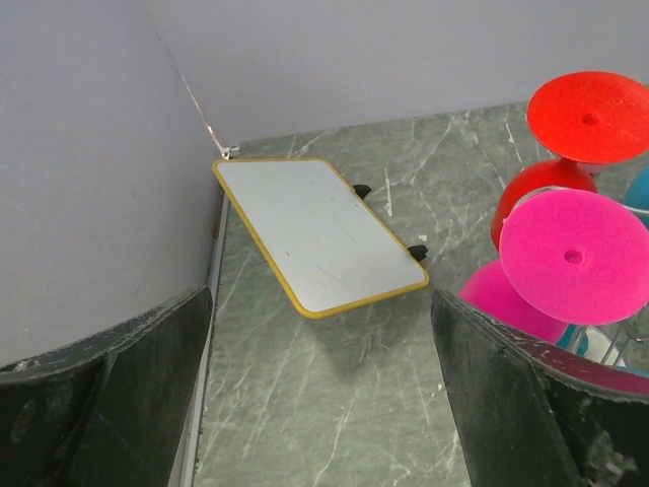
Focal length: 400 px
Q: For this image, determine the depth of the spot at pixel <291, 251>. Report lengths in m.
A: That's 0.490 m.
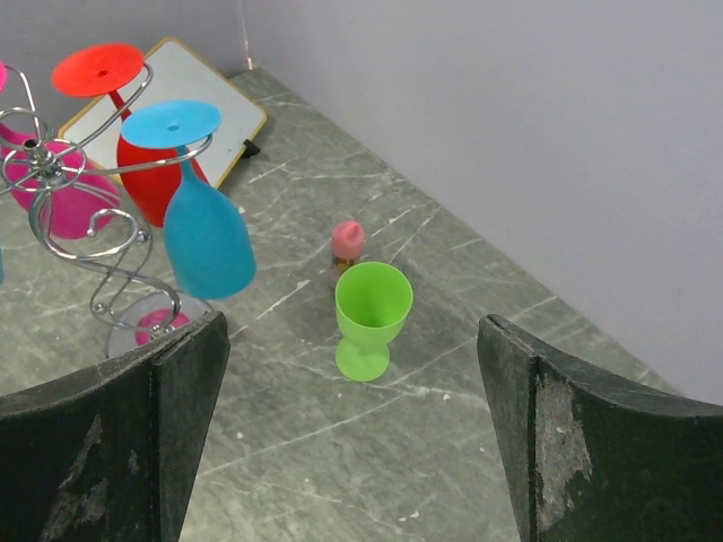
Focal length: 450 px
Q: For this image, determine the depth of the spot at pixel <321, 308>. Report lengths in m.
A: That's 0.646 m.
